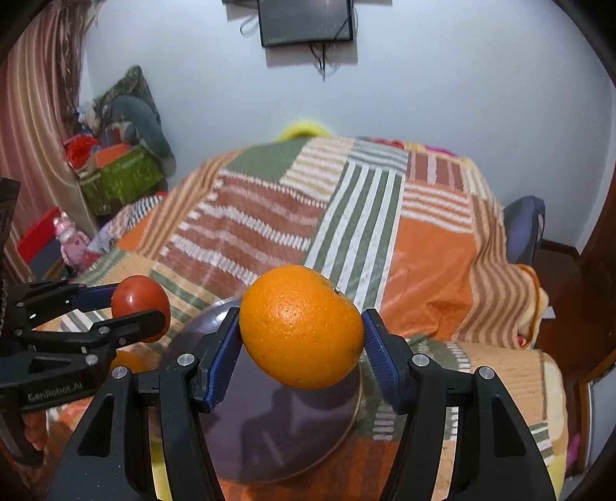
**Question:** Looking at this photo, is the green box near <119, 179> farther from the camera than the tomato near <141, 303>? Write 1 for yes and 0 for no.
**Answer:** 1

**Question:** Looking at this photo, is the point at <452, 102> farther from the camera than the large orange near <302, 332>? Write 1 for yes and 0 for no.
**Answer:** 1

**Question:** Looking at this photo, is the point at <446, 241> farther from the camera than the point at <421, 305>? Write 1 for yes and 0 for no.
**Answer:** 1

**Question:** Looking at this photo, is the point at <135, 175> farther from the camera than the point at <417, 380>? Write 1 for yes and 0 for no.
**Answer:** 1

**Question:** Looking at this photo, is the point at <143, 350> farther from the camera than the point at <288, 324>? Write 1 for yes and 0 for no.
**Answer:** 1

